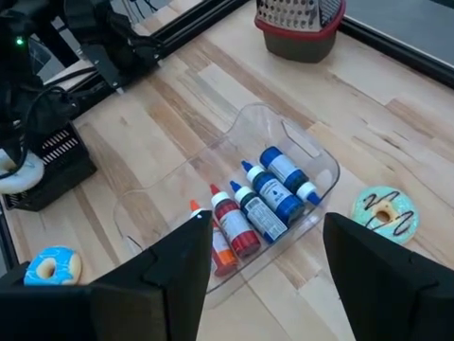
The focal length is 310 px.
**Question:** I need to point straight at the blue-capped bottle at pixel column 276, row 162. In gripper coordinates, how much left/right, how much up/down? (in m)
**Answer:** Right 0.041 metres / down 0.092 metres.

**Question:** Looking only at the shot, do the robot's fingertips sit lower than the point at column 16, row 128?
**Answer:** Yes.

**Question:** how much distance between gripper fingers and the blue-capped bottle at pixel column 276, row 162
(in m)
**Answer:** Approximately 0.352 metres.

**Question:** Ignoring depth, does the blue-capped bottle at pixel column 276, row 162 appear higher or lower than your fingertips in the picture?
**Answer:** Higher.

